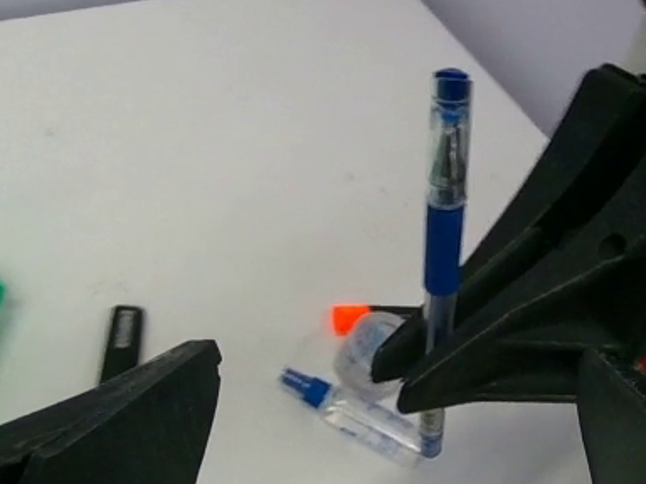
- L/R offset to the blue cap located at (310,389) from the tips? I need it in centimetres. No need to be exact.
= left: 8
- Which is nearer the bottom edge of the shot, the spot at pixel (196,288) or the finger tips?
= The finger tips
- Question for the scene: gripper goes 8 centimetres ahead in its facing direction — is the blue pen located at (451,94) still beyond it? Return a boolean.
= False
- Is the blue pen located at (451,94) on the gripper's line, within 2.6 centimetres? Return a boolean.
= False
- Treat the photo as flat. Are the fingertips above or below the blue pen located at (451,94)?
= Below
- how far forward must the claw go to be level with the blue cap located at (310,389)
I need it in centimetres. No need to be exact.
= 19
